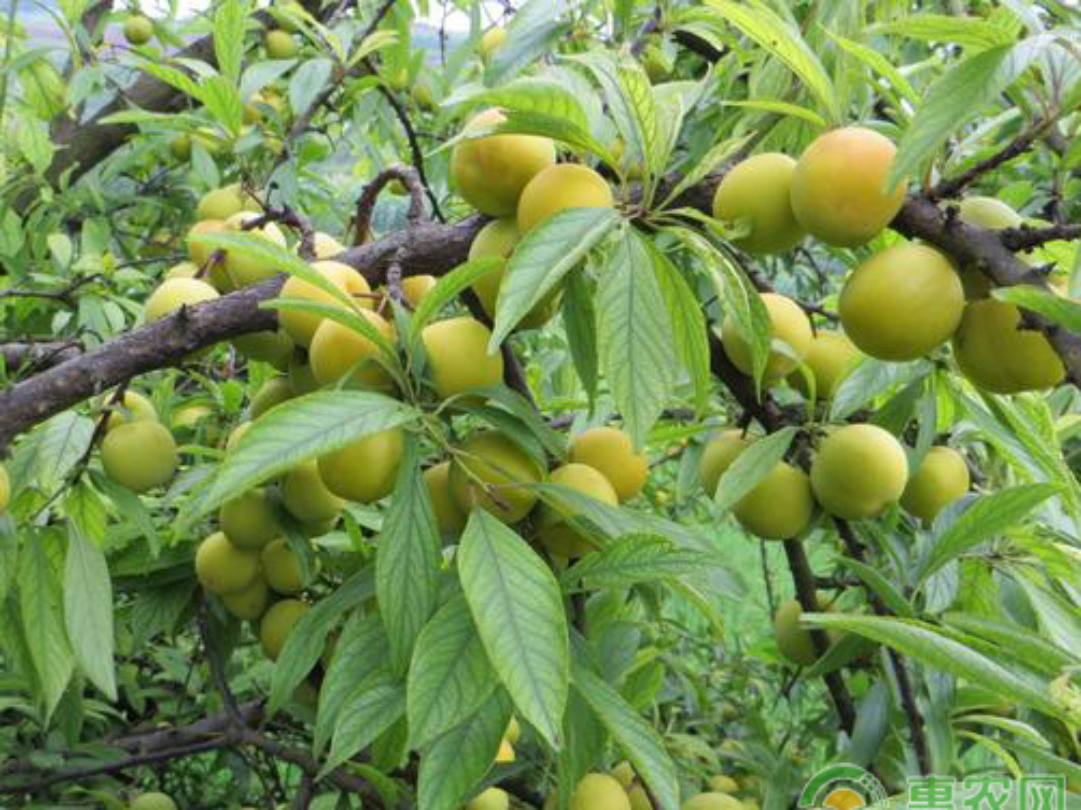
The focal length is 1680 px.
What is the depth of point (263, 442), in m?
0.61
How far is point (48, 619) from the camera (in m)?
0.80
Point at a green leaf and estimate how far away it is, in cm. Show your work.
Position in the image: (944, 655)
Edge pixels: (804, 615), (1062, 714)
Size in pixels = sqrt((1062 - 804)^2 + (714 - 615)^2) = 276 px
True size ≈ 9.2 cm
Distance = focal length * true size / size in pixels = 1680 * 9.2 / 276 = 56.0 cm
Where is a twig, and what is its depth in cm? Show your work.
Position in the image: (991, 162)
Edge pixels: (933, 199), (1051, 121)
Size in pixels = sqrt((1051 - 933)^2 + (199 - 121)^2) = 141 px
True size ≈ 5.3 cm
Distance = focal length * true size / size in pixels = 1680 * 5.3 / 141 = 63.1 cm
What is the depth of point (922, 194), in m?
0.64
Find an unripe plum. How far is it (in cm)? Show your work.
Position in the image: (901, 302)
Edge pixels: (847, 332), (957, 274)
Size in pixels = sqrt((957 - 847)^2 + (332 - 274)^2) = 124 px
True size ≈ 4.6 cm
Distance = focal length * true size / size in pixels = 1680 * 4.6 / 124 = 62.3 cm
